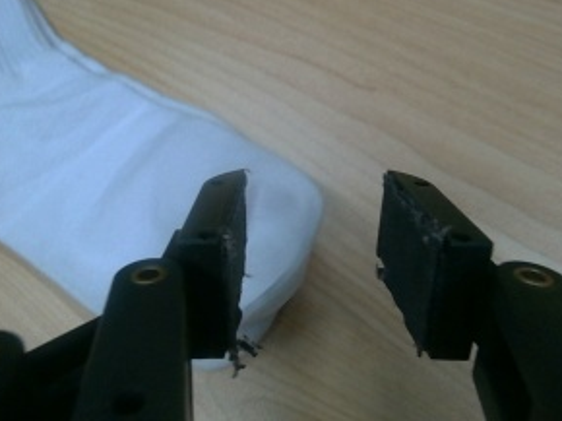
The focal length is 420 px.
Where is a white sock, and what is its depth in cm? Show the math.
Pixel: (31, 142)
Opposite edges: (14, 250), (133, 82)
Apparent span = sqrt((133 - 14)^2 + (250 - 82)^2) = 206 px
Actual span: about 8.7 cm
Distance = focal length * actual span / apparent span = 420 * 8.7 / 206 = 17.7 cm
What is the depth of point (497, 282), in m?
0.068
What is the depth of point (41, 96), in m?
0.194
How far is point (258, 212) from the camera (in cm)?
15.6
